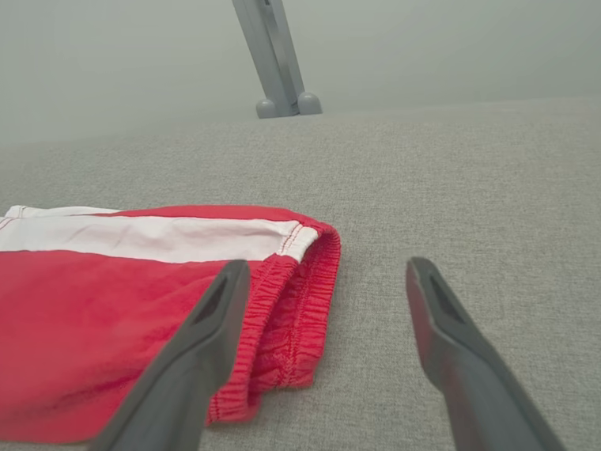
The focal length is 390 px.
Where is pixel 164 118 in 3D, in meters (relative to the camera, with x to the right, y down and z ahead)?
(-0.267, -0.211, 0.770)

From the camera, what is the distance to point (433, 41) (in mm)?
546

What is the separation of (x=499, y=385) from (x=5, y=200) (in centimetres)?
49.4

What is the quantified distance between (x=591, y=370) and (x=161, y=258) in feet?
0.787

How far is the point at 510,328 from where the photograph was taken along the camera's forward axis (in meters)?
0.192

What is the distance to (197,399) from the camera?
7.3 cm

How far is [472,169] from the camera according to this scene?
0.279m

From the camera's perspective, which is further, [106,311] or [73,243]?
[73,243]

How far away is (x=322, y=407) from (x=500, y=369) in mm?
137

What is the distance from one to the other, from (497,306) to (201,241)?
175mm

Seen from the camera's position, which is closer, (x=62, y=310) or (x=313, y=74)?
(x=62, y=310)

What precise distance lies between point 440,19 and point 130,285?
0.521m

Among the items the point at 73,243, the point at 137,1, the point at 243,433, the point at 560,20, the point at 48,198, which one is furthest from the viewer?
the point at 137,1

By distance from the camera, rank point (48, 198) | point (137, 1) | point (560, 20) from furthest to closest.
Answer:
point (137, 1) > point (560, 20) > point (48, 198)

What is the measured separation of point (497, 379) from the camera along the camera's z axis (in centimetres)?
6.7

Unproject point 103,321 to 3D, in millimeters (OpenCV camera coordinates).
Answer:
(-115, 56, 236)

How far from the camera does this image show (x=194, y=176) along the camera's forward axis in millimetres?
349

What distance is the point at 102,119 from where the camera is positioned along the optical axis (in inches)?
31.80

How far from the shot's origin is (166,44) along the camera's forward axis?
0.644 meters

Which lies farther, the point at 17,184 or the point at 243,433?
the point at 17,184

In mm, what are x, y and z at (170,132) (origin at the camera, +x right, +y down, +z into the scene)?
(-147, -105, 443)

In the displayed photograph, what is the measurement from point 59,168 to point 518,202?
17.89 inches

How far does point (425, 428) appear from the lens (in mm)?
173
